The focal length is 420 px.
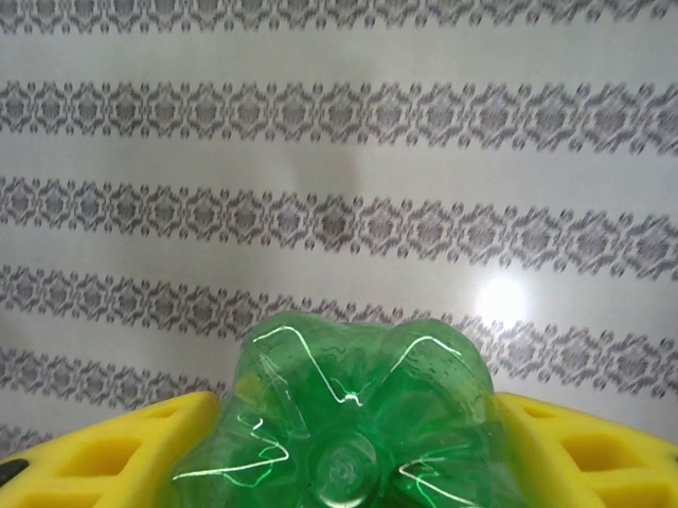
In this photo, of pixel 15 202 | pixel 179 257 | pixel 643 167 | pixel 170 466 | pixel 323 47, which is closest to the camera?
pixel 170 466

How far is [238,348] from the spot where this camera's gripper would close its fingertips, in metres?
0.510

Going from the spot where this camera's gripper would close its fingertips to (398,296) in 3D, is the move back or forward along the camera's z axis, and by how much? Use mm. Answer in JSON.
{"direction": "forward", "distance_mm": 427}

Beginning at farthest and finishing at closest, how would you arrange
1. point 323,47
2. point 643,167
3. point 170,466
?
point 323,47 > point 643,167 > point 170,466

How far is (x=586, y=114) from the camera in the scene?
44.8 centimetres

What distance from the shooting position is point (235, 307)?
1.865ft

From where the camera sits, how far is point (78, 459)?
0.241 ft

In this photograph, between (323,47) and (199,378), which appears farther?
(199,378)

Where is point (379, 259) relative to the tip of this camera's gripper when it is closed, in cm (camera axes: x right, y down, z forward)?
(5.0, -3.4, 42.6)

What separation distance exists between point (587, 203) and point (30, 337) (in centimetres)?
80.2

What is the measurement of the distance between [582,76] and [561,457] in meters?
0.497

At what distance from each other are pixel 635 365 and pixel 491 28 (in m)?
0.414

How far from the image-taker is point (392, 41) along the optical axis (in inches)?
19.03

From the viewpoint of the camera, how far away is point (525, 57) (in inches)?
17.90

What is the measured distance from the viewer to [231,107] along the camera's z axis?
53.3 centimetres

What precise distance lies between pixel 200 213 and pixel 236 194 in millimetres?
59

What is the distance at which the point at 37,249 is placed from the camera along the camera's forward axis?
0.619 meters

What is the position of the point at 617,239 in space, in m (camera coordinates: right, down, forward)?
(0.308, -0.021, 0.457)

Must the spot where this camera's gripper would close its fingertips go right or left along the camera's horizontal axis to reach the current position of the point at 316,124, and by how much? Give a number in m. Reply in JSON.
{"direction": "left", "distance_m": 0.029}

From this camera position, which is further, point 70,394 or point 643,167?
point 70,394

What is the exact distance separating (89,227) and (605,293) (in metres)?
0.680

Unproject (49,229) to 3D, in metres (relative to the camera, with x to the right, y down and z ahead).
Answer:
(-0.430, -0.044, 0.611)

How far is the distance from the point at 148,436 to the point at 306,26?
1.742 ft

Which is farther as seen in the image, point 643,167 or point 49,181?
point 49,181

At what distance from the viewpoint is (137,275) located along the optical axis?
0.593 metres

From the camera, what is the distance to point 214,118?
0.540m

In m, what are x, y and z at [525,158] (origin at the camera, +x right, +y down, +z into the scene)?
(0.211, -0.113, 0.468)
